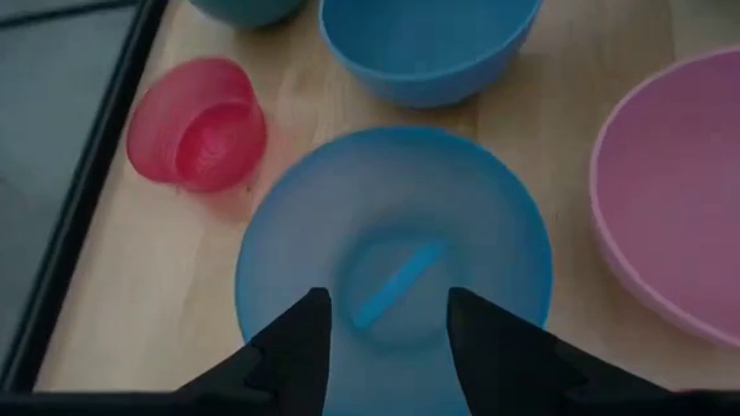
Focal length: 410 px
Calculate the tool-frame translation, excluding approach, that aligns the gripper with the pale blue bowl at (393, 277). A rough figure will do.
Right by 1cm, down by 7cm.
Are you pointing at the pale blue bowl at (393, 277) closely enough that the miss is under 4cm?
No.
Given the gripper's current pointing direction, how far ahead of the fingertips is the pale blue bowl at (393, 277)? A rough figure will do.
~15cm.
